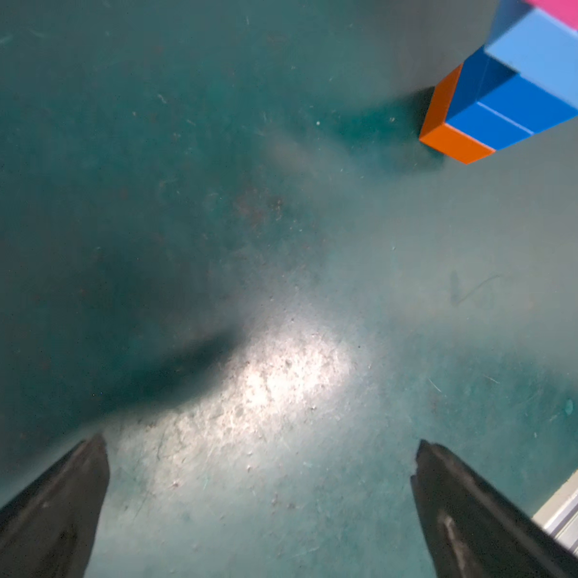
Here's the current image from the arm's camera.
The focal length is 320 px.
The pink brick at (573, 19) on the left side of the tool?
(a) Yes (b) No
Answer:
(b) No
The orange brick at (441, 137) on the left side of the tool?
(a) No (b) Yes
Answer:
(a) No
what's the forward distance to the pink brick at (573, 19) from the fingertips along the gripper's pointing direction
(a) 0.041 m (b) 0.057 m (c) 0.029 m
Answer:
(a) 0.041 m
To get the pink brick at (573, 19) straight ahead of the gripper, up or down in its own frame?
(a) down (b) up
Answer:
(b) up
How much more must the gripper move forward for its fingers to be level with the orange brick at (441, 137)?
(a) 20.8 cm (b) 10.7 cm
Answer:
(b) 10.7 cm
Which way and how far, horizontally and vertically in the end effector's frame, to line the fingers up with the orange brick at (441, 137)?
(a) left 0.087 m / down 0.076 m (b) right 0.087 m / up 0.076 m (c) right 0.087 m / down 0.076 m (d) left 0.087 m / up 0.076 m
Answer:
(b) right 0.087 m / up 0.076 m
